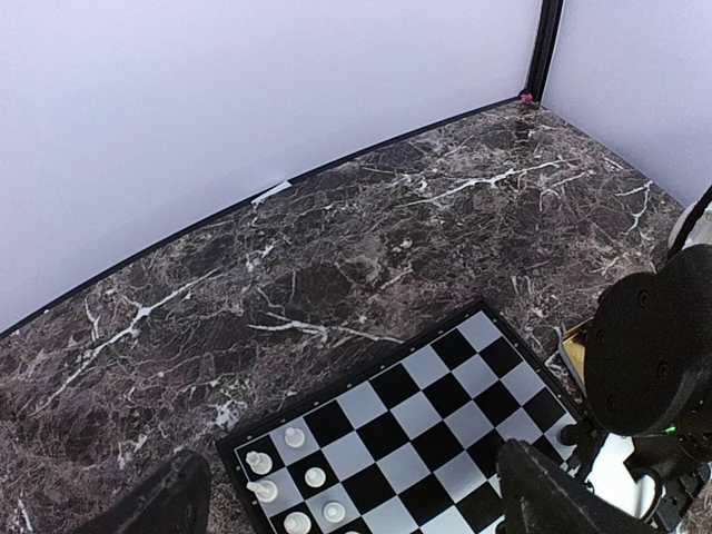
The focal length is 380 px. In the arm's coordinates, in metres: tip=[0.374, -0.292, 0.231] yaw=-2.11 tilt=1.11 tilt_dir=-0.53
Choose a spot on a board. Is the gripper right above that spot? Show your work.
Board: pixel (406, 436)
Going straight down, the gripper lands at: (361, 512)
Offset right in the image ≈ 0.037 m
Offset up in the image ≈ 0.061 m
Image right, in the arm's axes = (cos(yaw), sin(yaw)) = (cos(-2.11), sin(-2.11)) = (-0.513, -0.858)
Image up, in the arm's axes = (-sin(yaw), cos(yaw)) = (0.858, -0.513)
Move = offset right × image right + offset up × image up = 0.037 × (-0.513, -0.858) + 0.061 × (0.858, -0.513) = (0.033, -0.063) m
Goal = tip + move = (0.374, -0.292) + (0.033, -0.063) = (0.407, -0.355) m
Distance to move = √(0.033² + (-0.063)²) = 0.071 m
Lined up (within 0.02 m)? 0.071 ≥ 0.02, so no
